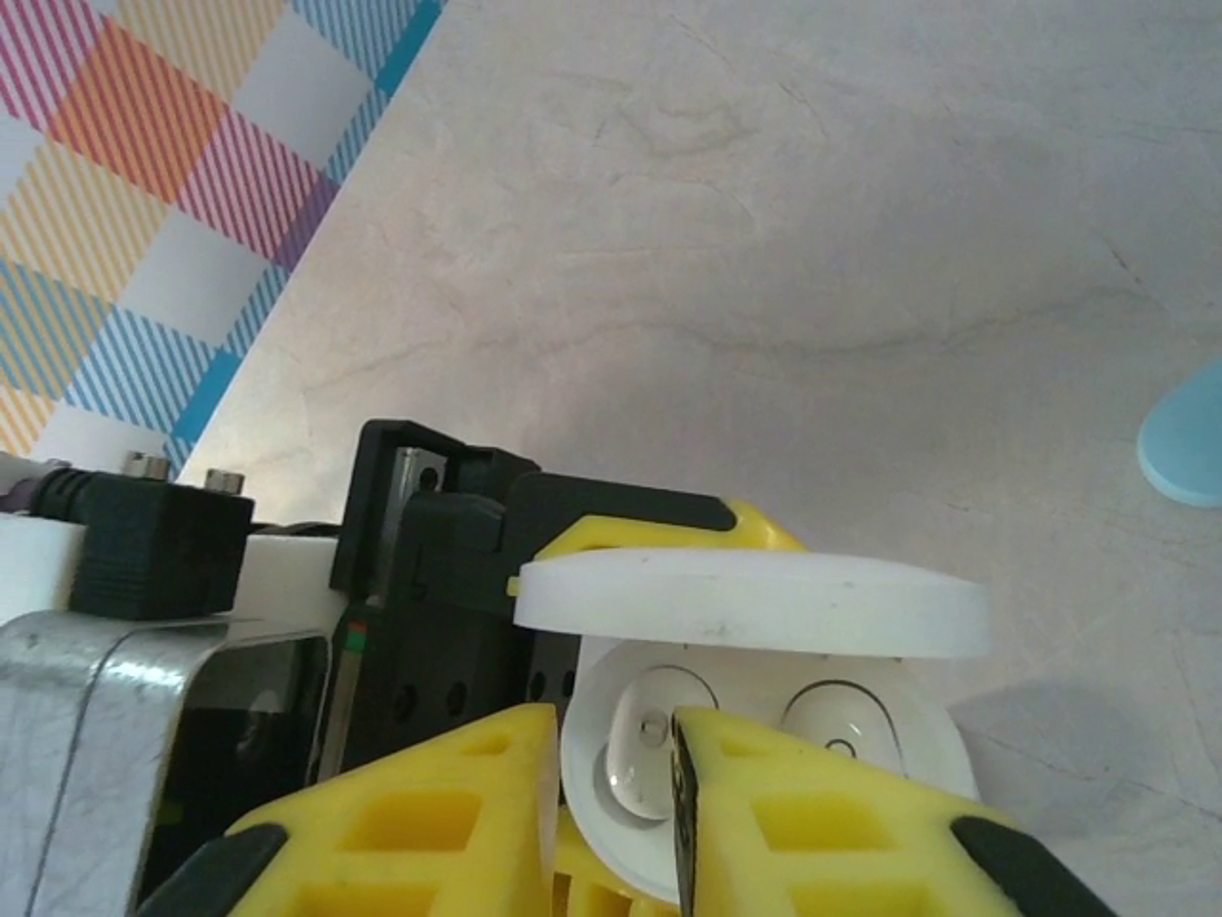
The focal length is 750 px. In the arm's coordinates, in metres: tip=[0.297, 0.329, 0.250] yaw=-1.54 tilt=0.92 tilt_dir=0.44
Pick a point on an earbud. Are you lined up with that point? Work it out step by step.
Earbud: pixel (638, 744)
Where the gripper would land if lowered straight down: (903, 741)
Offset right in the image ≈ -0.007 m
Offset up in the image ≈ 0.000 m
Image right, in the arm's axes = (cos(yaw), sin(yaw)) = (cos(-1.54), sin(-1.54)) = (0.031, -1.000)
Image up, in the arm's axes = (-sin(yaw), cos(yaw)) = (1.000, 0.031)
Move = offset right × image right + offset up × image up = -0.007 × (0.031, -1.000) + 0.000 × (1.000, 0.031) = (0.000, 0.007) m
Goal = tip + move = (0.297, 0.329) + (0.000, 0.007) = (0.297, 0.336) m
Distance to move = √(0.000² + 0.007²) = 0.007 m
Lined up (within 0.02 m)? 0.007 < 0.02, so yes
